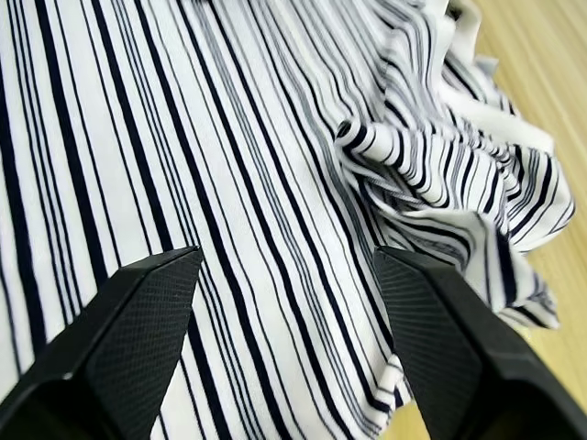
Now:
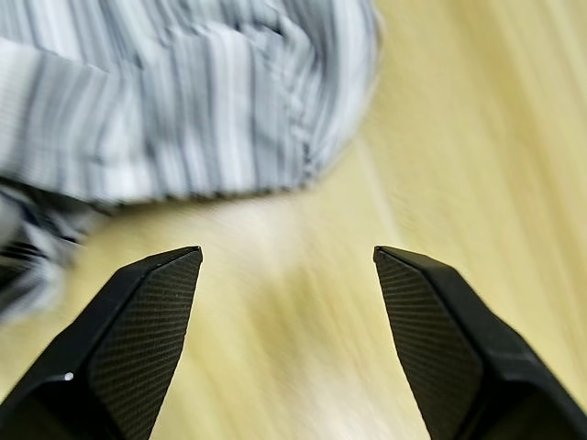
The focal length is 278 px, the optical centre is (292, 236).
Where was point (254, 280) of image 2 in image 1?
out of view
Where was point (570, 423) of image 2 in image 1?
on the gripper
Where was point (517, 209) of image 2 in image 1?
out of view
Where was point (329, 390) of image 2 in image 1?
out of view
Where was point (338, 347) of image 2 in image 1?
out of view
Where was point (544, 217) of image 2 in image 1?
out of view
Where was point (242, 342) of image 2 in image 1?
out of view
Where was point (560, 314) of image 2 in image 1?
out of view
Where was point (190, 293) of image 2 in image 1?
on the gripper
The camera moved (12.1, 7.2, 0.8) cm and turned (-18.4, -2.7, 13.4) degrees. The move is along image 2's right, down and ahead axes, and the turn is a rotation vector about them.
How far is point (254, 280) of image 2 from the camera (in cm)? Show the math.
Match in image 1: out of view, so can't triangulate
Estimated depth ≈ 13.1 cm
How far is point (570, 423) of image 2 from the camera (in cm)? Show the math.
Match in image 1: it moves with the camera, so can't triangulate
Estimated depth ≈ 4.0 cm
